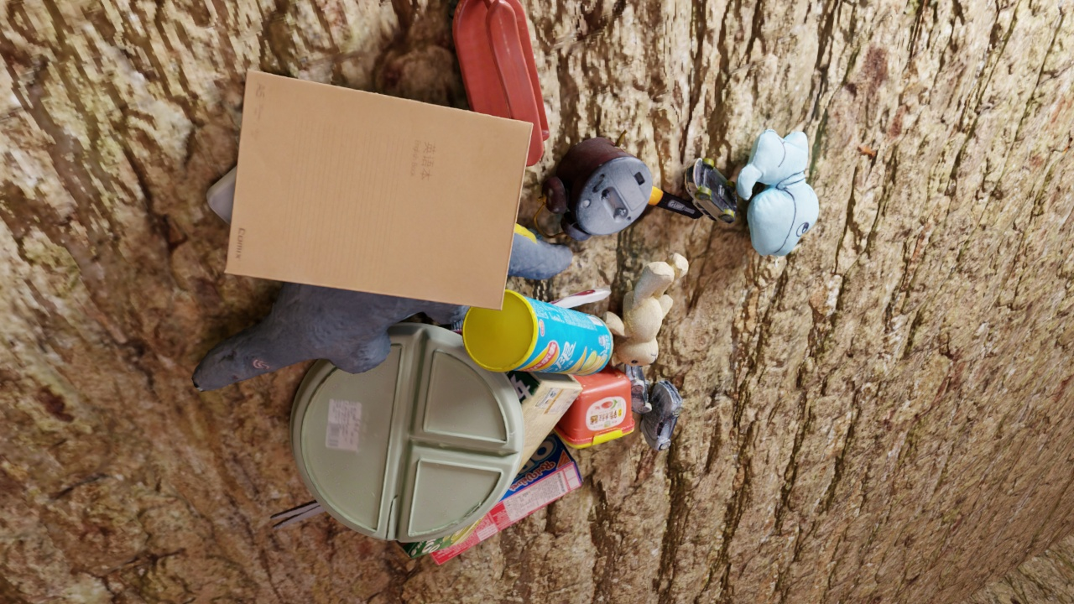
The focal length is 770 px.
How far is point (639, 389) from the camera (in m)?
0.937
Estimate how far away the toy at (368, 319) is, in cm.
66.3
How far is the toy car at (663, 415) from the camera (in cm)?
101.1
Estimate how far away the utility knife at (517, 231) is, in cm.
73.8
